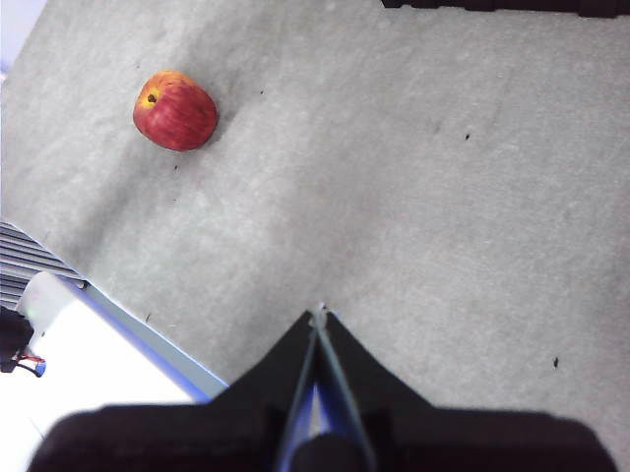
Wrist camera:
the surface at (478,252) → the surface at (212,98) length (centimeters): 32.7
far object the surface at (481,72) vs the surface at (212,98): surface at (212,98)
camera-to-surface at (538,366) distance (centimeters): 27.0
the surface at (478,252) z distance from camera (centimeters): 30.5
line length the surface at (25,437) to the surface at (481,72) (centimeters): 56.6
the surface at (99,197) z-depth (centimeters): 52.4
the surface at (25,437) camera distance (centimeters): 46.6
